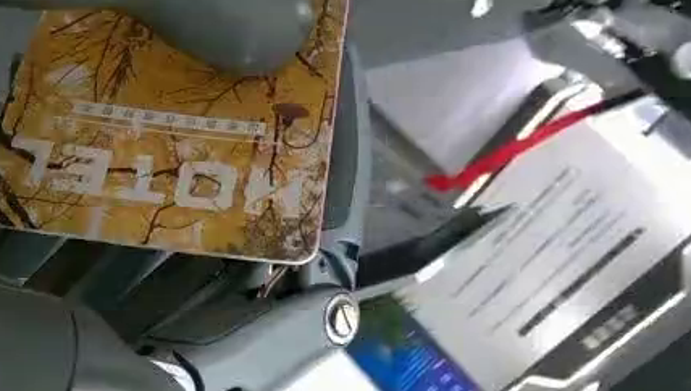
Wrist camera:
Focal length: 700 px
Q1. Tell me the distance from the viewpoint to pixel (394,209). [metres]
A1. 1.394 m, roughly.

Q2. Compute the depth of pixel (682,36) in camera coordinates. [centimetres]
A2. Somewhere near 167.3 cm.

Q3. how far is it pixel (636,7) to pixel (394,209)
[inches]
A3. My estimate is 33.2 in.

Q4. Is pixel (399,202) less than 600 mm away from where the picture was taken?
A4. no

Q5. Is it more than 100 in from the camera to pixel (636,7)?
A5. no

